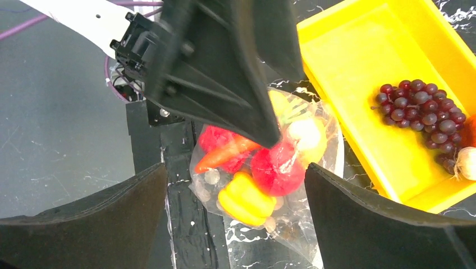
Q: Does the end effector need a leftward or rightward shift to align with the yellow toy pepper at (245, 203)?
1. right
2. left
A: 1
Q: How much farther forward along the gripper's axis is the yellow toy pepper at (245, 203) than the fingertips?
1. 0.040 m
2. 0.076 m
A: 2
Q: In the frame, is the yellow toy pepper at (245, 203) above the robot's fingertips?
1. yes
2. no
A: 2
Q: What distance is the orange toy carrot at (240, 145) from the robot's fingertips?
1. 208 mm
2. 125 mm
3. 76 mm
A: 1
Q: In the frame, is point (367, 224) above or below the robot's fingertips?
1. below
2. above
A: 1
